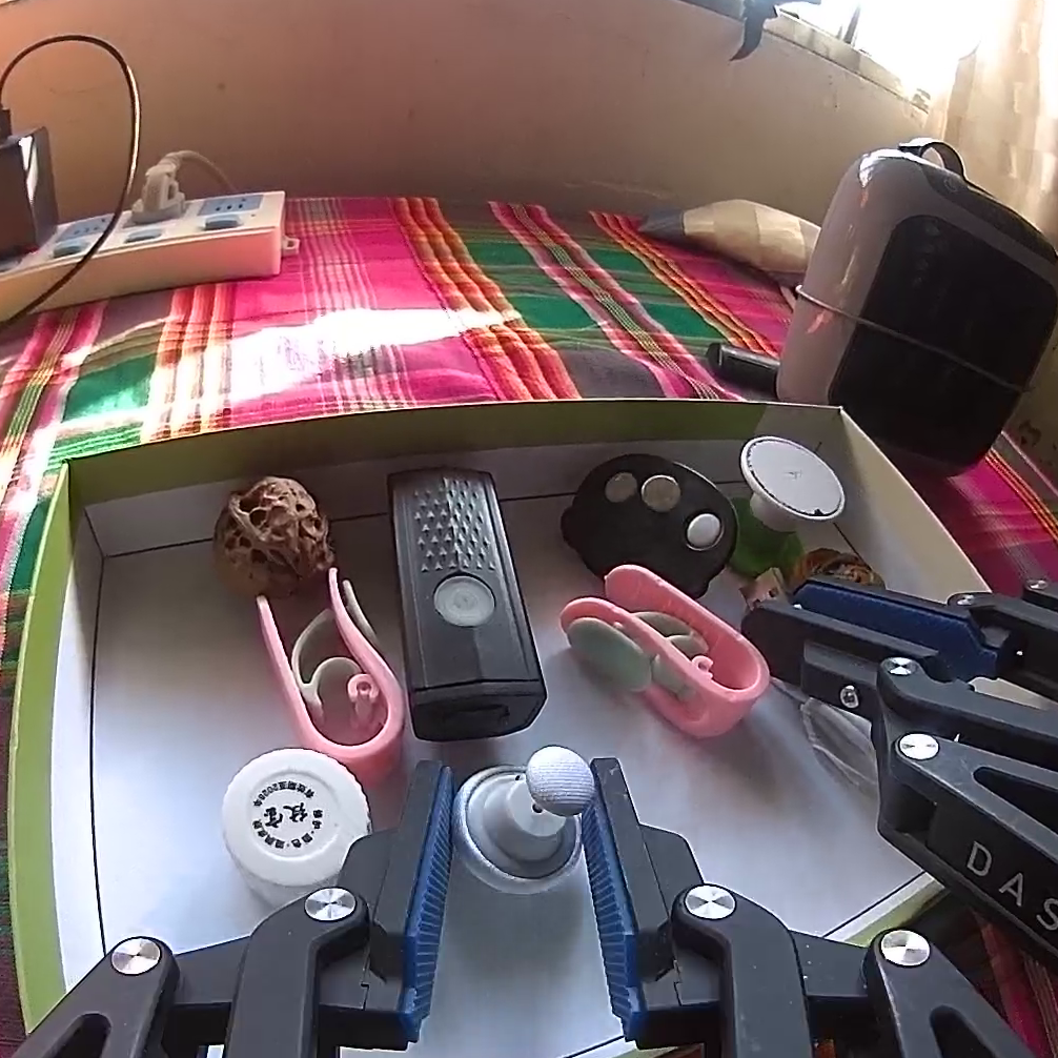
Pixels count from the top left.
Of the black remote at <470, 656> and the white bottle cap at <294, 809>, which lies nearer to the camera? Weighing the black remote at <470, 656> against the white bottle cap at <294, 809> for camera distance, the nearer is the white bottle cap.
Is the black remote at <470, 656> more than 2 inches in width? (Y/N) N
